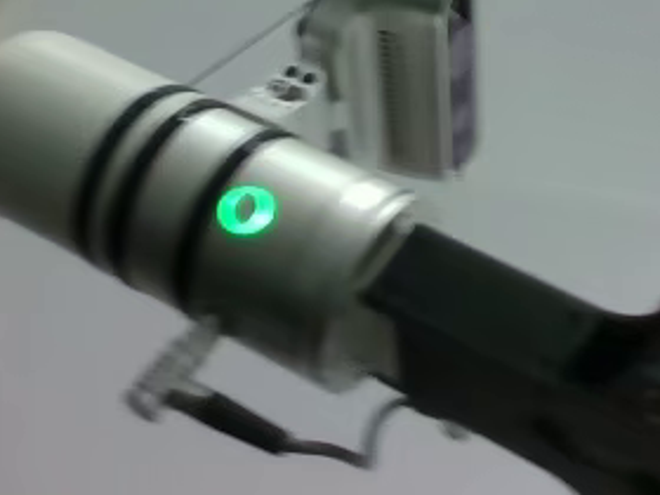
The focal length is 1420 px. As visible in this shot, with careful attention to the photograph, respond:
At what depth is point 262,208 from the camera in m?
0.414

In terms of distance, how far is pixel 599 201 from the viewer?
0.947 metres

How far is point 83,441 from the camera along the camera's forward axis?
27.85 inches

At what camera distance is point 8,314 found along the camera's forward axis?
669mm

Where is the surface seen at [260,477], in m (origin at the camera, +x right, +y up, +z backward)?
(-0.037, -0.123, -0.785)

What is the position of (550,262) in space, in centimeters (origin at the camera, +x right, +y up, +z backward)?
(14.2, -1.0, -91.9)

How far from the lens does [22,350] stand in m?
0.678

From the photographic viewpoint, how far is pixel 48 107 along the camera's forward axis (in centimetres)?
43.5

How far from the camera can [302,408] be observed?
79.6 centimetres

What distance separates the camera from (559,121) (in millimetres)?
912

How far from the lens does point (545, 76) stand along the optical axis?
0.899 metres

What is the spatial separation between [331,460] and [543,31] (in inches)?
11.76

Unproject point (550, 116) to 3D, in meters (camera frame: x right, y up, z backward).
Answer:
(0.141, 0.083, -0.904)
